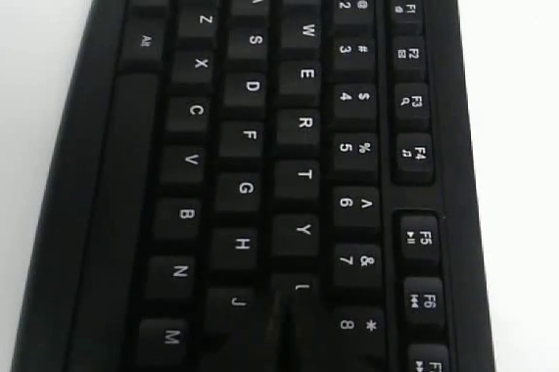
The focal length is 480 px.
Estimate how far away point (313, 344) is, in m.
0.087
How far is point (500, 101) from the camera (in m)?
0.186
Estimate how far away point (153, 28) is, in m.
0.180
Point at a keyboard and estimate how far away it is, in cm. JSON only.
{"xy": [255, 147], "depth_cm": 16.1}
